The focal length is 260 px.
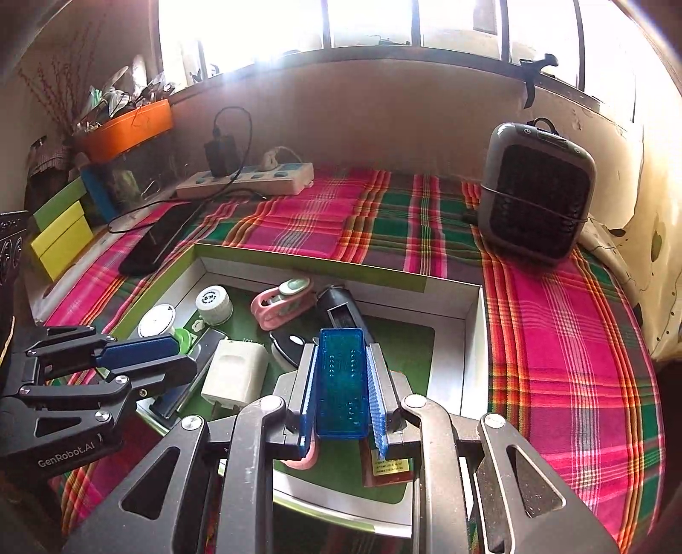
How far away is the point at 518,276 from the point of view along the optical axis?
208 millimetres

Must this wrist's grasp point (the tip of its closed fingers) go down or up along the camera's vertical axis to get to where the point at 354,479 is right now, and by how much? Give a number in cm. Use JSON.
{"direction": "down", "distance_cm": 6.4}

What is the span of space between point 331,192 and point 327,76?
0.209 m

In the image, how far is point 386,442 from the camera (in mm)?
65

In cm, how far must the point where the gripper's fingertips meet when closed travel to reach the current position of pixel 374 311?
6.5

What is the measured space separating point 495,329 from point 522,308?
39 mm

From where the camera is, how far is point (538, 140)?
15.4 centimetres

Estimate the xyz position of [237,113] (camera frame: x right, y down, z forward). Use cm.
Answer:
(-19.7, -33.3, 40.0)

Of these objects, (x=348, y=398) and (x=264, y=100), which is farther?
(x=264, y=100)

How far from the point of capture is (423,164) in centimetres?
37.9

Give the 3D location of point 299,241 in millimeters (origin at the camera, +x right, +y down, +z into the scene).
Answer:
(-41, -46, 266)

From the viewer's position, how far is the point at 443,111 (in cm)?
31.0

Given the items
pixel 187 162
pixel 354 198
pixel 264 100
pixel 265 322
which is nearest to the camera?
pixel 265 322

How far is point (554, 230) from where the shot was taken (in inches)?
7.33

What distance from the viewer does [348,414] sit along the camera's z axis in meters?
0.104

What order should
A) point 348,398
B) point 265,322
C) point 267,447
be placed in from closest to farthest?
point 267,447 < point 348,398 < point 265,322

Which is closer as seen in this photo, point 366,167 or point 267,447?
point 267,447

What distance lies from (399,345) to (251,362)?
9.4cm

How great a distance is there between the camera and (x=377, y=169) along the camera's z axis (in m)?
0.410

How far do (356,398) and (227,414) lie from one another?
0.280 feet

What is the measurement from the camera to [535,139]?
155 millimetres

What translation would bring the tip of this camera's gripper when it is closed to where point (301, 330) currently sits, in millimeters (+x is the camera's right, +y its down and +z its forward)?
(-28, -5, 53)

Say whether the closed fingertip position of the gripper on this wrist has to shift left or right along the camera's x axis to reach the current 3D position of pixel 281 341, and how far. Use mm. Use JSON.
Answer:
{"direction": "left", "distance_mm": 36}

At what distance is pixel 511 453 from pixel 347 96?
45.4 centimetres

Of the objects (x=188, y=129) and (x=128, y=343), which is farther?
(x=188, y=129)

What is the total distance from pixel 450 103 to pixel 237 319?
0.400m

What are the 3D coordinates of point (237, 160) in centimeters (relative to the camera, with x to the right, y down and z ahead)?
(-17.8, -22.0, 39.7)
